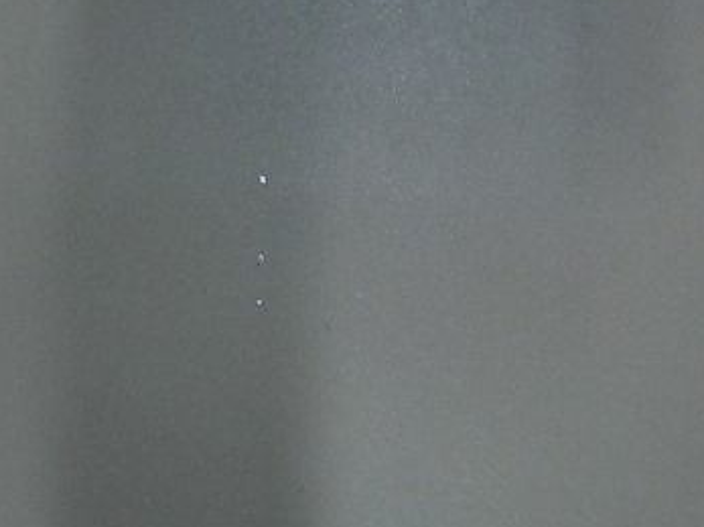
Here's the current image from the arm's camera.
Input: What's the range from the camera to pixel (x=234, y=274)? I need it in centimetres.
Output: 36
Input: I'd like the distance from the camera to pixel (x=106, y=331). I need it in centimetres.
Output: 36
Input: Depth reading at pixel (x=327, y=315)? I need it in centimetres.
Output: 36
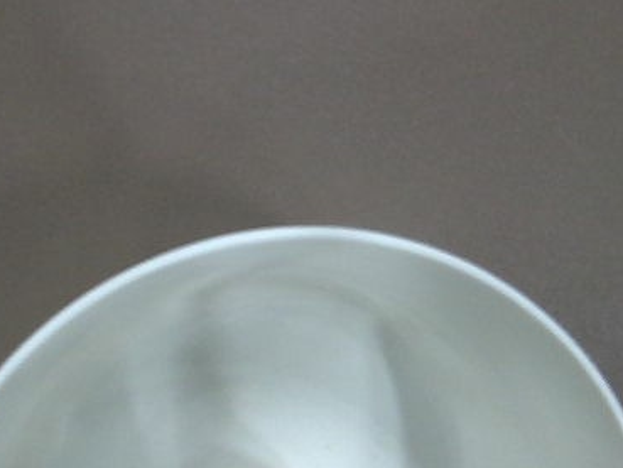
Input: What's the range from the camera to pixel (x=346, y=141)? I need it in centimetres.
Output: 16
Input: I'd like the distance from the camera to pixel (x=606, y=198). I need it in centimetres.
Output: 18
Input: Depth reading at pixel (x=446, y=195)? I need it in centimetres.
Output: 17
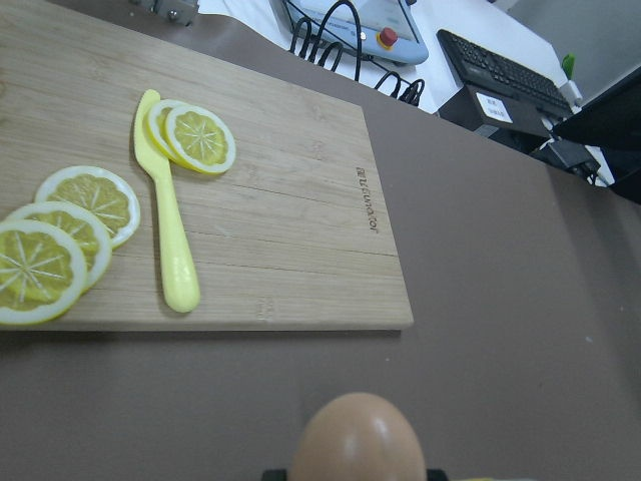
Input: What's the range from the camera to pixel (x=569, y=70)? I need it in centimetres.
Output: 137
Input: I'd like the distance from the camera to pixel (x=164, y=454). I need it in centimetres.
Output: 26
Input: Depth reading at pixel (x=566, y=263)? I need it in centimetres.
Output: 64
